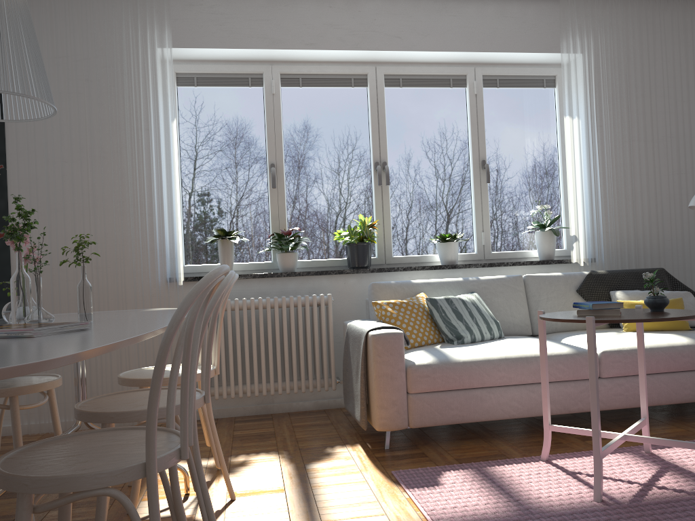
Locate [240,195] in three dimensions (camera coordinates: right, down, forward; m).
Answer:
(-0.76, -0.53, 4.26)

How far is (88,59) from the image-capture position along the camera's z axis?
3.79 m

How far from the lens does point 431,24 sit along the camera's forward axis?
425 cm

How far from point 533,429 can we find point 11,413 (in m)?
2.53

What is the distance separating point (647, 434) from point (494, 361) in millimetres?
755

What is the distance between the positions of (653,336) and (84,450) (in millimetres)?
3127

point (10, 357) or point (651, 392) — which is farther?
point (651, 392)

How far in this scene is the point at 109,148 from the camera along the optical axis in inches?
151

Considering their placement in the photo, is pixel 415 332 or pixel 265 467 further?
pixel 415 332

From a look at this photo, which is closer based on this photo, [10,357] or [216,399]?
[10,357]

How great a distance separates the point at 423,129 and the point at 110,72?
219cm

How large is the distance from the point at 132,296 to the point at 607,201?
11.0 feet

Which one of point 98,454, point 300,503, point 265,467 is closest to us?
point 98,454

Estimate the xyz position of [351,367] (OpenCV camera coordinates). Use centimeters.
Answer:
(2, 56, 348)

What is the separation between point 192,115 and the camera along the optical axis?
13.8 ft

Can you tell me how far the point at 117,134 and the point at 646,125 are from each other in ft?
12.2

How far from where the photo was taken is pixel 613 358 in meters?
3.18

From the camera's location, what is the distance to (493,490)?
2371 millimetres

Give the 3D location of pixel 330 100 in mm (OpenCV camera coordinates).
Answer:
(-121, -1240, 4381)

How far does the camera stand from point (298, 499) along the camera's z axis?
240cm

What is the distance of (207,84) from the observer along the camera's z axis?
423 cm

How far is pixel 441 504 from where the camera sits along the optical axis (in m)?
2.26

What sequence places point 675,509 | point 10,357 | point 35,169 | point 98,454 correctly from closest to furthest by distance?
point 10,357 < point 98,454 < point 675,509 < point 35,169
